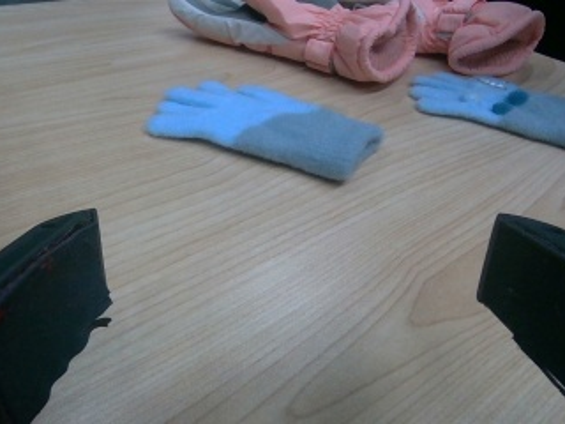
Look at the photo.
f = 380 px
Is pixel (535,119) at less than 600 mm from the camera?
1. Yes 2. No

1

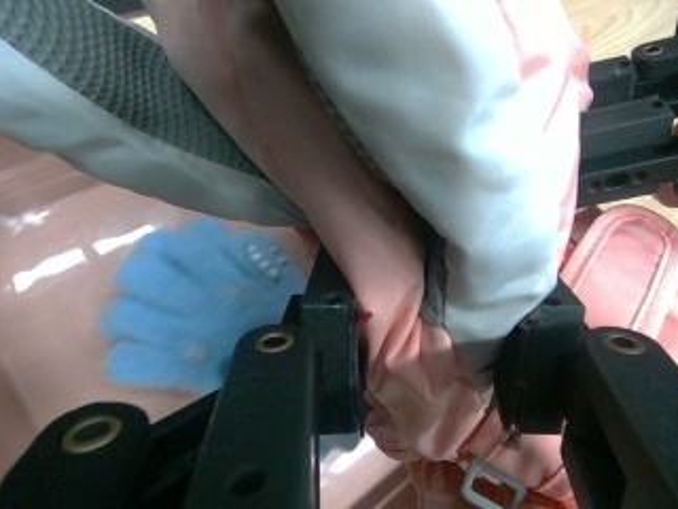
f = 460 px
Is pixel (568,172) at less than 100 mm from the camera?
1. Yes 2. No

1

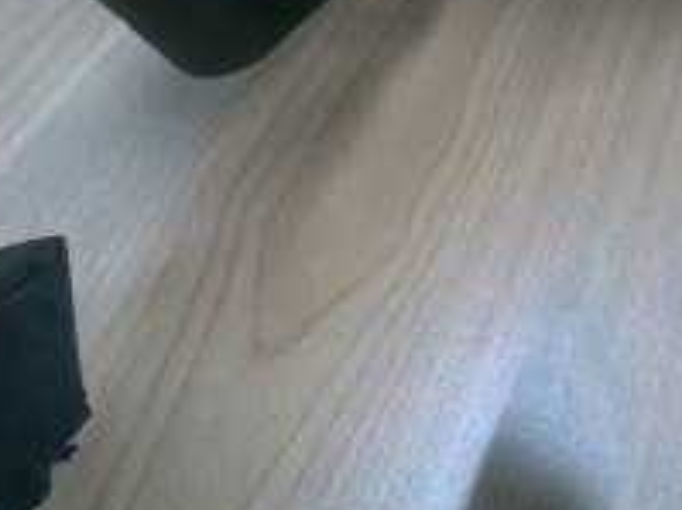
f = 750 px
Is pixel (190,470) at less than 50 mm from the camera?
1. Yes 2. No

2

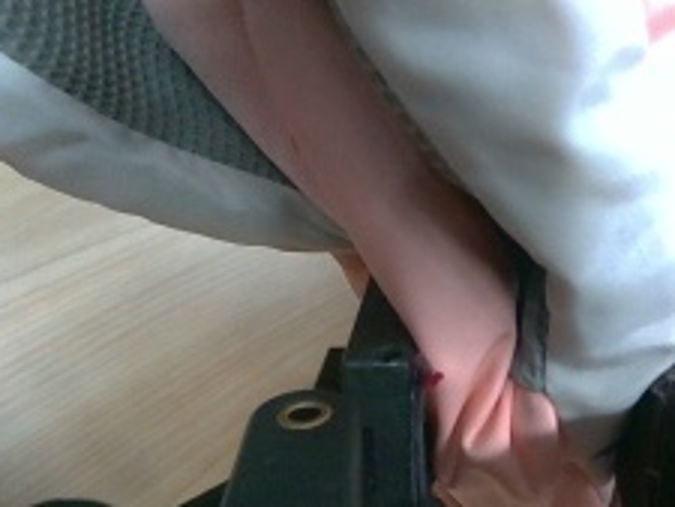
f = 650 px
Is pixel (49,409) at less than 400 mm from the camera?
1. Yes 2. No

1

